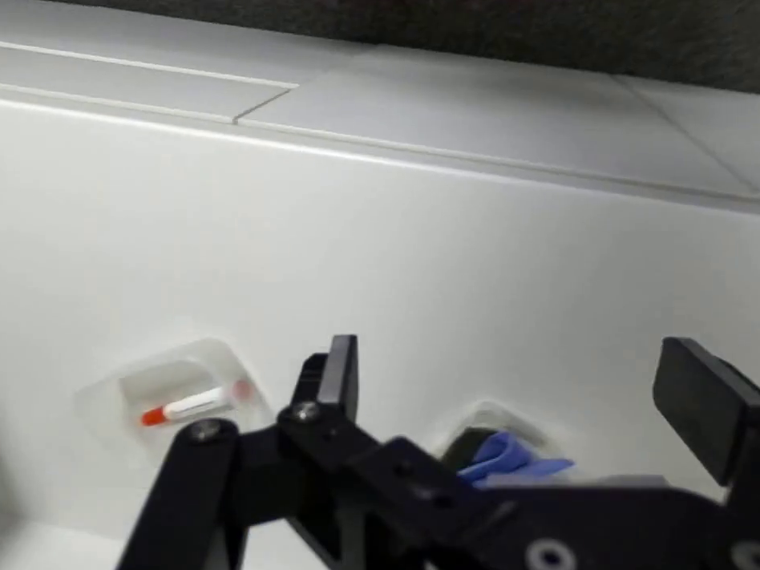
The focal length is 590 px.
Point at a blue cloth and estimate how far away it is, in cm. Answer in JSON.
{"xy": [503, 458], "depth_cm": 48.1}
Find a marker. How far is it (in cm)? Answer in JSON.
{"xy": [217, 398], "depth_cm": 57.7}
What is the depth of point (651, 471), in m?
0.54
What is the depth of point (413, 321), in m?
0.50
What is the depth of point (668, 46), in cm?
127.3
